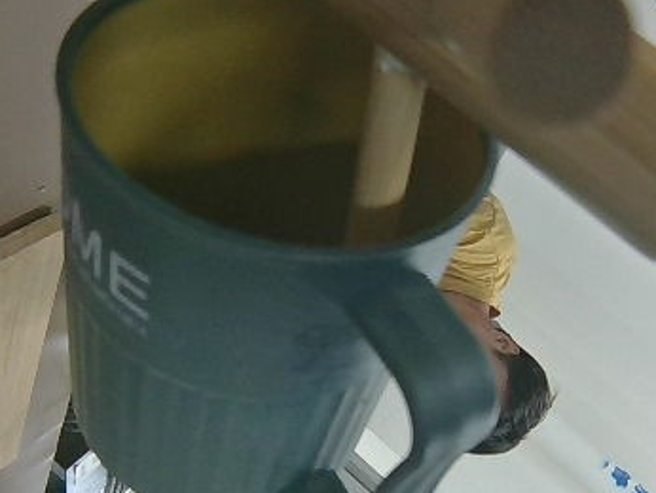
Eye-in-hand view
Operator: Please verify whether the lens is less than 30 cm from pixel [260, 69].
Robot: Yes
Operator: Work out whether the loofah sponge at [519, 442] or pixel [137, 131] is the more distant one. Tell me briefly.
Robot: This photo doesn't show any loofah sponge.
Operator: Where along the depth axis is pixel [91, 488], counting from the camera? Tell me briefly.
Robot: The depth of pixel [91, 488] is 136.8 cm.
